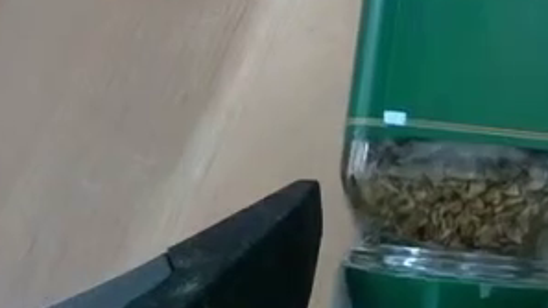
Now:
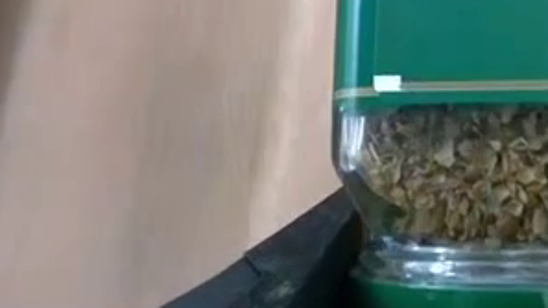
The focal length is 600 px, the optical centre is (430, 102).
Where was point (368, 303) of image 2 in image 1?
on the gripper
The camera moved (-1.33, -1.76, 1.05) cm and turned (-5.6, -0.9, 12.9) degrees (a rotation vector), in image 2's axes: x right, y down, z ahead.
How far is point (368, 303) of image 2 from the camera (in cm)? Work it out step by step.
Match in image 1: it moves with the camera, so can't triangulate
Estimated depth ≈ 7.7 cm
